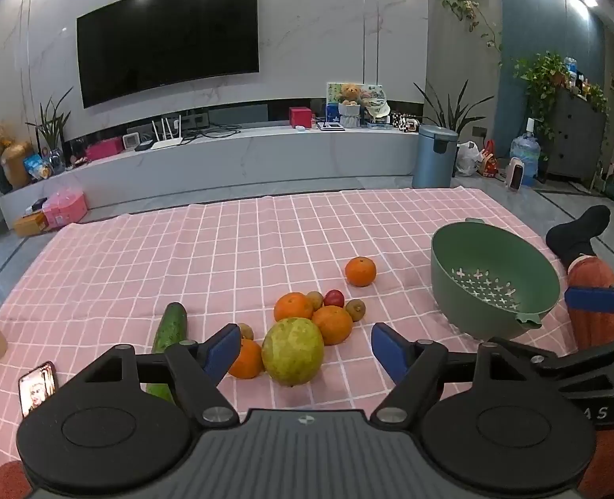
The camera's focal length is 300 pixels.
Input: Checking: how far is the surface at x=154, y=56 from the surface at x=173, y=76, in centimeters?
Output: ~19.5 centimeters
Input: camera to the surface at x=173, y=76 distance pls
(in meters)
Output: ~1.468 meters
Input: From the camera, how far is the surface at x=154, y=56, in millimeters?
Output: ~1356 millimeters
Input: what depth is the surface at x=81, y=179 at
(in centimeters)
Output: ~152.8 centimeters
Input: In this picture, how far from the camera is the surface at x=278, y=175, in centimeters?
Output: ~181.2 centimeters
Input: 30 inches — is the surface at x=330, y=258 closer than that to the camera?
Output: yes
